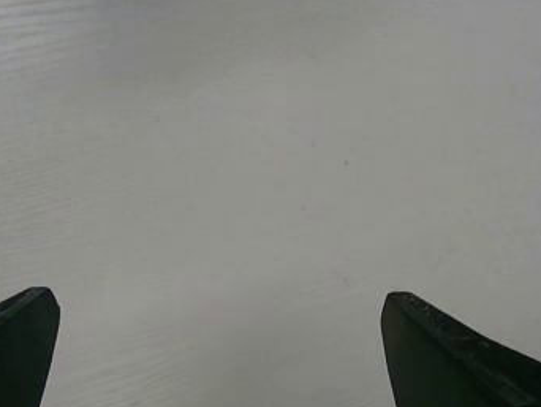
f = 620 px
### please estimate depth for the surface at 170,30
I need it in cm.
approx. 34.9 cm

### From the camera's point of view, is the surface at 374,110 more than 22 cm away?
yes

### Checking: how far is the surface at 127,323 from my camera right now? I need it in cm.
approx. 35.3 cm

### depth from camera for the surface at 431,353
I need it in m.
approx. 0.115 m

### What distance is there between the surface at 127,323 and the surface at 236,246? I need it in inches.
approx. 3.1 in

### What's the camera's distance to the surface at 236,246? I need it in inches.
approx. 14.6 in

